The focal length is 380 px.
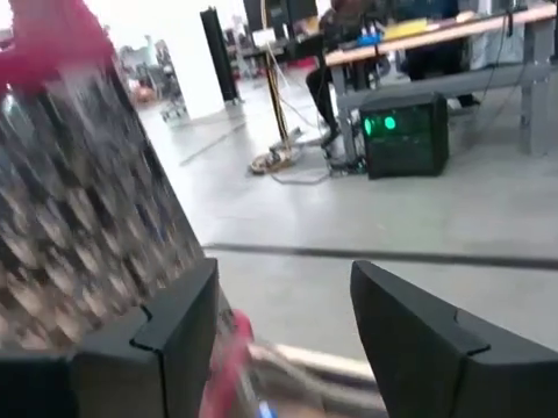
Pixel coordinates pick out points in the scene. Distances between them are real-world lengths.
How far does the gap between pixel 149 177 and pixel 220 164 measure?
4124 mm

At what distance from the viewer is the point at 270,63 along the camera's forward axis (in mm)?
3413

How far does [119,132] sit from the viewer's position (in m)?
0.159

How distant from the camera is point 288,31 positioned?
10.012 ft

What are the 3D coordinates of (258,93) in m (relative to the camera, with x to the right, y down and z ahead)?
(-0.324, -1.779, 5.804)

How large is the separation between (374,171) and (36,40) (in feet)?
10.149

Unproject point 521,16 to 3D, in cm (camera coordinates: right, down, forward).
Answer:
(145.6, -116.1, 237.9)

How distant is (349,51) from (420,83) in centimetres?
59.2

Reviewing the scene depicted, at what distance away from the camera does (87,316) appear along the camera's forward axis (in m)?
0.143

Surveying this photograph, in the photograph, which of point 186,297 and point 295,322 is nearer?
point 186,297

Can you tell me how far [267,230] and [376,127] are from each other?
3.809 feet

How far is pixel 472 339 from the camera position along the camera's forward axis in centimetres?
6.4

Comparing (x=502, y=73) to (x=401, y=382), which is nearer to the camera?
(x=401, y=382)

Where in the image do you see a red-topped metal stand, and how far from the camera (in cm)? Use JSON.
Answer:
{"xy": [7, 197], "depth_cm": 12.1}

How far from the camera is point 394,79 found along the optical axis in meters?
3.198

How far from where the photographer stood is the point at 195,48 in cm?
499.3

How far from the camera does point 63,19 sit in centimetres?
13.9

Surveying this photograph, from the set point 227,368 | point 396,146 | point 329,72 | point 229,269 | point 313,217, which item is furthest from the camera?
point 329,72
